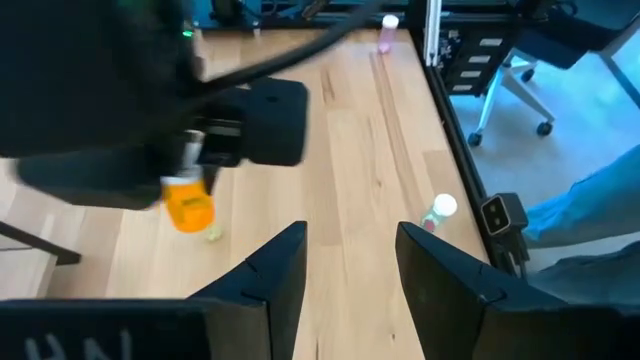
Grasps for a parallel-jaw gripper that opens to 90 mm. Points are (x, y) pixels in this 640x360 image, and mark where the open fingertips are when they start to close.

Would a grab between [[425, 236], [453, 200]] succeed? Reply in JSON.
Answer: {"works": true}

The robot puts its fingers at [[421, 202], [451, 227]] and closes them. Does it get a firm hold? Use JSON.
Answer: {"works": true}

